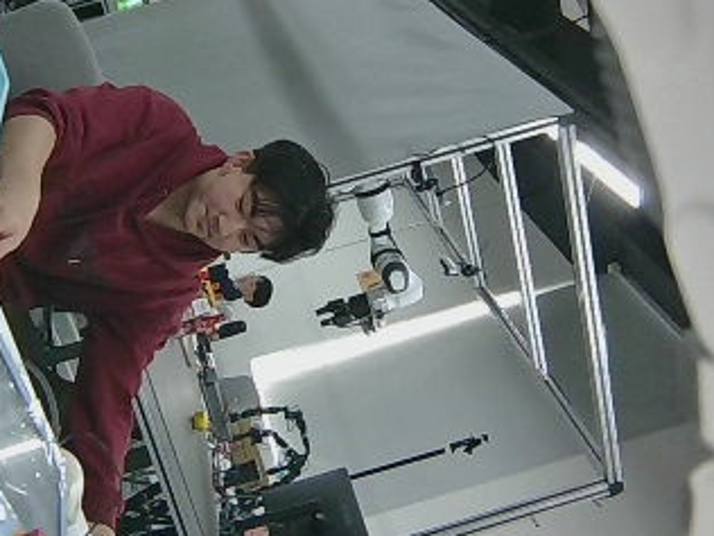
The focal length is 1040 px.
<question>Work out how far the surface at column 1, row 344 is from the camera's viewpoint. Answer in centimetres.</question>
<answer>95.8 cm.</answer>
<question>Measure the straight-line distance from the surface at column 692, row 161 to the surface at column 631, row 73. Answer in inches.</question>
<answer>0.4 in.</answer>
